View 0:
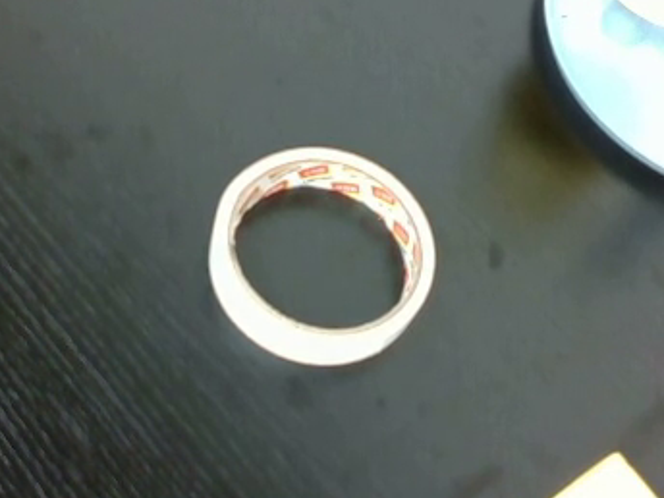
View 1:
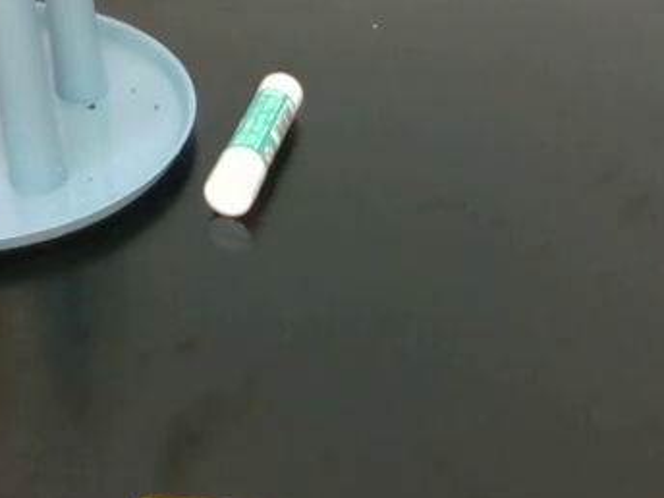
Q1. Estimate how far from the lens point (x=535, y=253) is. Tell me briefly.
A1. Roughly 473 mm from the viewpoint.

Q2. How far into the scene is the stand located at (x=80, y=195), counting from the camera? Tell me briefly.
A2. That's 486 mm.

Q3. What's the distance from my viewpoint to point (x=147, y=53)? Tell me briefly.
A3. The depth is 578 mm.

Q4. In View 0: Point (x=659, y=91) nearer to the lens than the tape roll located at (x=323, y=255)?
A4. no

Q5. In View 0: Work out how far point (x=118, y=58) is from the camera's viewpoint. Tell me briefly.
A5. About 516 mm.

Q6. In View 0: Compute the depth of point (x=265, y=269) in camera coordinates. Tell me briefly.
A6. 486 mm or so.

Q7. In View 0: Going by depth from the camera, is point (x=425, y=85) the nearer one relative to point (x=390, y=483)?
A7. no

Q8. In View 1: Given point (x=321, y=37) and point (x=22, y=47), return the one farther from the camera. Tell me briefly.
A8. My answer is point (x=321, y=37).

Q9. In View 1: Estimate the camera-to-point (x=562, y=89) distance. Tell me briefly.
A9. The camera is 578 mm from point (x=562, y=89).

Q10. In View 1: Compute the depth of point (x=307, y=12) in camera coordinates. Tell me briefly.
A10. Looks like 631 mm.

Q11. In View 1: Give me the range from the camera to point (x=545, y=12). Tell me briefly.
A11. Depth: 640 mm.

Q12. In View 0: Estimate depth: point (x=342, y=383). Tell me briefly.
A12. Depth: 465 mm.

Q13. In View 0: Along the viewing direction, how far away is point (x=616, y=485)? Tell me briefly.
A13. 436 mm.

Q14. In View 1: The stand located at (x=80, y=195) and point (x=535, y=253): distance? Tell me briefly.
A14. Just about 190 mm.

